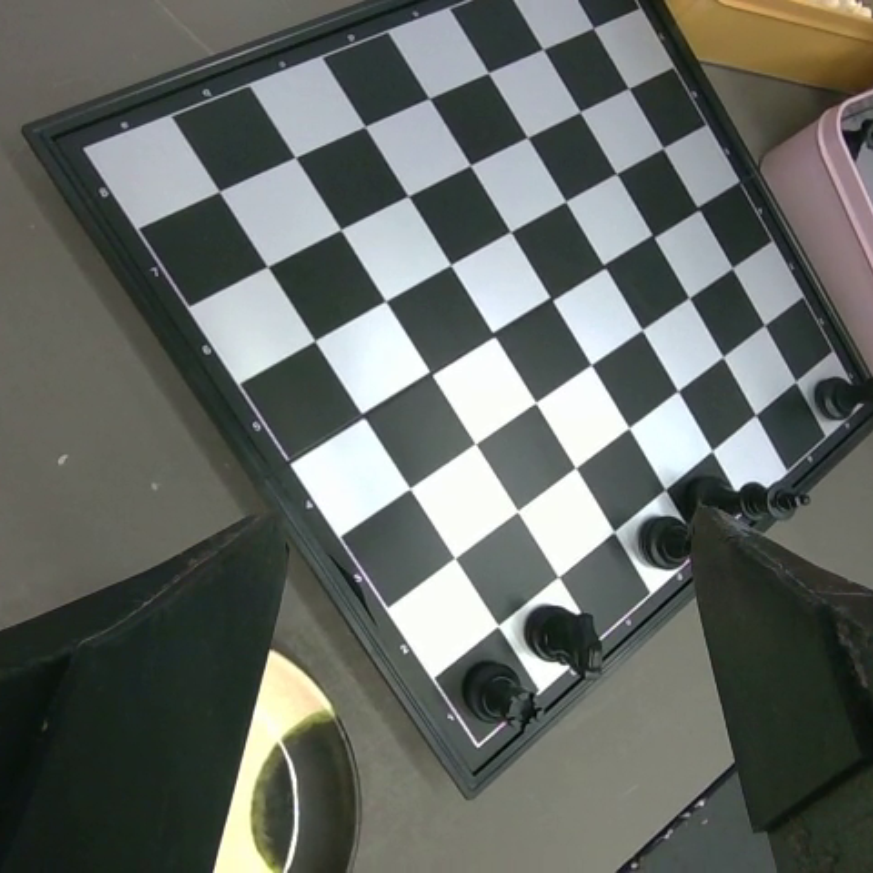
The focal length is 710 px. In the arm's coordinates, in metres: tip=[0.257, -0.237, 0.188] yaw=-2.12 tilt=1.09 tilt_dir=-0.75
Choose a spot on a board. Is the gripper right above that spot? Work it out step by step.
Board: pixel (461, 255)
Where the gripper would land: (350, 548)
Gap right in the picture ≈ 0.044 m
Gap up in the picture ≈ 0.131 m
Picture right, in the arm's axes = (cos(yaw), sin(yaw)) = (cos(-2.12), sin(-2.12)) = (-0.522, -0.853)
Picture up, in the arm's axes = (-sin(yaw), cos(yaw)) = (0.853, -0.522)
Move = gap right · picture right + gap up · picture up = 0.044 · (-0.522, -0.853) + 0.131 · (0.853, -0.522) = (0.089, -0.106) m
Target = tip + move = (0.257, -0.237) + (0.089, -0.106) = (0.346, -0.343) m
Distance to move = √(0.089² + (-0.106)²) = 0.138 m
Lined up (within 0.02 m)? 0.138 ≥ 0.02, so no
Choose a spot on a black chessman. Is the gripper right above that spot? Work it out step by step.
Black chessman: pixel (562, 635)
Where the gripper would land: (350, 548)
Gap right in the picture ≈ 0.087 m
Gap up in the picture ≈ -0.036 m
Picture right, in the arm's axes = (cos(yaw), sin(yaw)) = (cos(-2.12), sin(-2.12)) = (-0.522, -0.853)
Picture up, in the arm's axes = (-sin(yaw), cos(yaw)) = (0.853, -0.522)
Move = gap right · picture right + gap up · picture up = 0.087 · (-0.522, -0.853) + (-0.036) · (0.853, -0.522) = (-0.076, -0.055) m
Target = tip + move = (0.257, -0.237) + (-0.076, -0.055) = (0.181, -0.292) m
Distance to move = √((-0.076)² + (-0.055)²) = 0.094 m
Lined up (within 0.02 m)? 0.094 ≥ 0.02, so no
